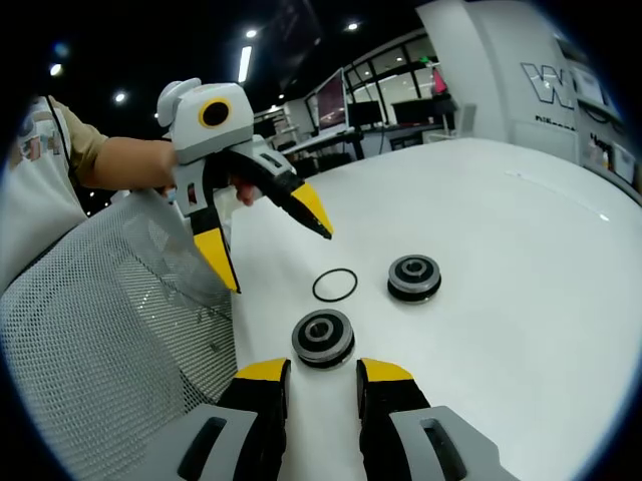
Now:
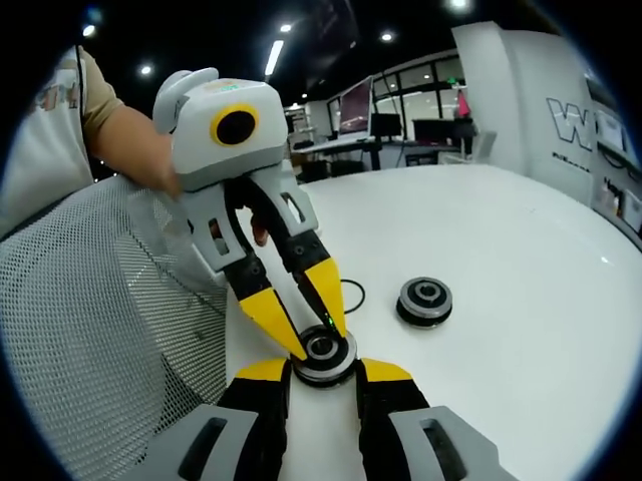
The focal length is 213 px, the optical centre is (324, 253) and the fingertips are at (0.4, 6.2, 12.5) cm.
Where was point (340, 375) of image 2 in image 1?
[338, 354]
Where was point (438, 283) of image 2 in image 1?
[424, 258]
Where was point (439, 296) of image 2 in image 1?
[426, 270]
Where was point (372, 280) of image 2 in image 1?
[362, 264]
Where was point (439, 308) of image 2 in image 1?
[428, 281]
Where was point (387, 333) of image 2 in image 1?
[380, 312]
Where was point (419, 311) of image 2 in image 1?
[408, 287]
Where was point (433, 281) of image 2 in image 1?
[419, 257]
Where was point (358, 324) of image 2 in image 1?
[352, 307]
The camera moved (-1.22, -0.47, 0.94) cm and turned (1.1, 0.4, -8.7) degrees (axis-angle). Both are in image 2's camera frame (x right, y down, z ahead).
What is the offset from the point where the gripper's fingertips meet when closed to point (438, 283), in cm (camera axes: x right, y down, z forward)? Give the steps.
Same point in image 1: (424, 258)
Lens distortion: too large to triangulate
Estimated depth ~ 15.2 cm
Right of the camera ~ 9.2 cm
Down from the camera ~ 2.3 cm
Offset = (right, down, depth) - fingertips = (9.2, 2.3, 15.2) - (0.4, 6.2, 12.5) = (8.8, -3.9, 2.7) cm
If I closed now, would that point be between the fingertips? no
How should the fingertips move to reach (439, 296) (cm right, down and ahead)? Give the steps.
Same point in image 1: (426, 270)
Lens distortion: too large to triangulate
Estimated depth ~ 14.1 cm
Right of the camera ~ 8.7 cm
Down from the camera ~ 3.2 cm
Offset = (right, down, depth) - fingertips = (8.7, 3.2, 14.1) - (0.4, 6.2, 12.5) = (8.3, -3.0, 1.6) cm
If I closed now, would that point be between the fingertips? no
